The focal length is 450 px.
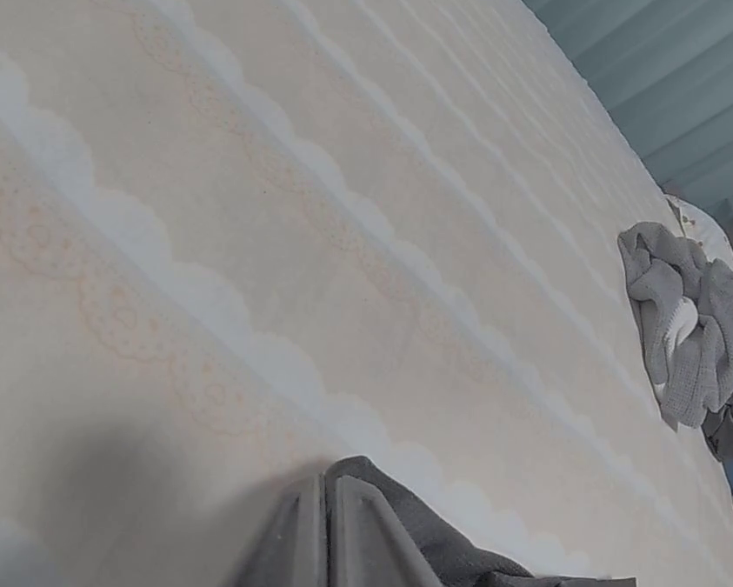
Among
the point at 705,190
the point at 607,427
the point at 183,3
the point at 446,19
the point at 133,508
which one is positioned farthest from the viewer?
the point at 705,190

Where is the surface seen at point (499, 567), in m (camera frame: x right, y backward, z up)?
(0.045, -0.135, -0.090)

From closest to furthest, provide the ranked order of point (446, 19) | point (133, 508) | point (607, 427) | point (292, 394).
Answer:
point (133, 508)
point (292, 394)
point (607, 427)
point (446, 19)

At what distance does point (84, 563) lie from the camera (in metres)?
0.07

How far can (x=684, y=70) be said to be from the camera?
44.76 inches

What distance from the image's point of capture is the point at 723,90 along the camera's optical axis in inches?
44.34

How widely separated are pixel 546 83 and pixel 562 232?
352mm

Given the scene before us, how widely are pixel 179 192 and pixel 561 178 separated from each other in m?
0.36

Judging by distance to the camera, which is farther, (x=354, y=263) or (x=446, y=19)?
(x=446, y=19)

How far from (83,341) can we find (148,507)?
0.04 metres

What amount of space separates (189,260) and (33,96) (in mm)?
64

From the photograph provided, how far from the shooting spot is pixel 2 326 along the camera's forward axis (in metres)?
0.08

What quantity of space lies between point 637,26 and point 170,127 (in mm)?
1512

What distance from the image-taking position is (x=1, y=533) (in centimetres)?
6.4

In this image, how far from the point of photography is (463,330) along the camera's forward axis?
7.46 inches

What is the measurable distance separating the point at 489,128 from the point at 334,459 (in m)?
0.27

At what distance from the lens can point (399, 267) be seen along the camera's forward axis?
0.17 m

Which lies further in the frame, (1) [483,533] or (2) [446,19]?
(2) [446,19]

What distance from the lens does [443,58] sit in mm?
307

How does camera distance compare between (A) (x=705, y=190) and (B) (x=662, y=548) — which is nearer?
(B) (x=662, y=548)

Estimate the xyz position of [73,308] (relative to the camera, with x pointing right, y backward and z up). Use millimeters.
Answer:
(-66, -90, -4)

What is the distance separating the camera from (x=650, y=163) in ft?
4.48

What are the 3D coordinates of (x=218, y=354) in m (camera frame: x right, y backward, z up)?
(-0.037, -0.111, -0.016)
